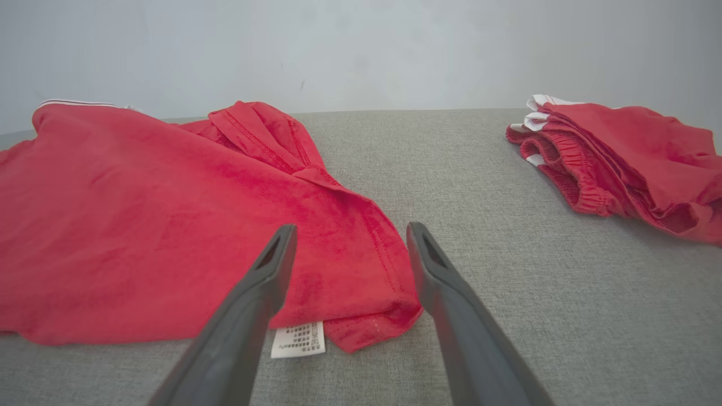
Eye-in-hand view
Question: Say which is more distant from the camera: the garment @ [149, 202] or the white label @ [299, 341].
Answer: The garment.

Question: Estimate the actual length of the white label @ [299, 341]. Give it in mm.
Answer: Around 27 mm.

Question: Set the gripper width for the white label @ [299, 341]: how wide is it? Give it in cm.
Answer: Around 1.5 cm.

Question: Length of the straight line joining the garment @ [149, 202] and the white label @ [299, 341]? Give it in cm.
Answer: Around 15.0 cm.

